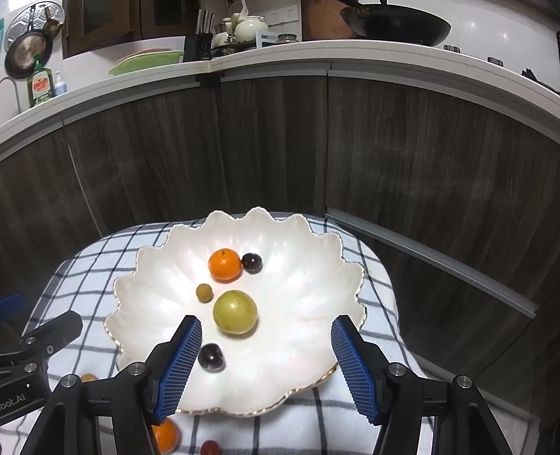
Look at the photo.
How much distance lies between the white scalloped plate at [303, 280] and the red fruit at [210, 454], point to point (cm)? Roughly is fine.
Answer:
23 centimeters
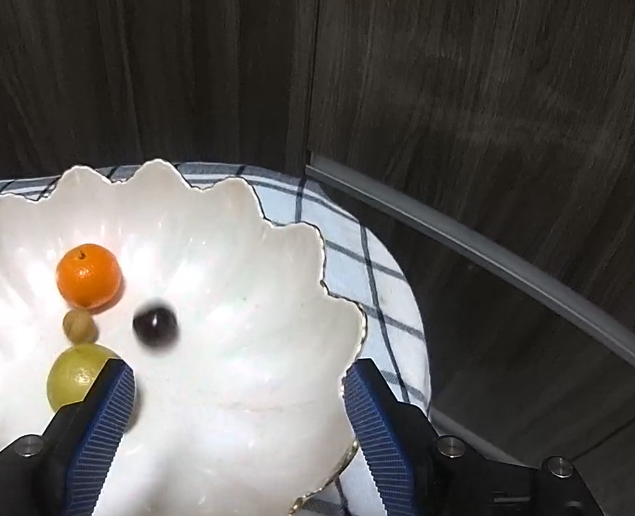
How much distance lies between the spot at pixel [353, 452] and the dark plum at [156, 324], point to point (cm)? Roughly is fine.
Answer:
16 centimeters
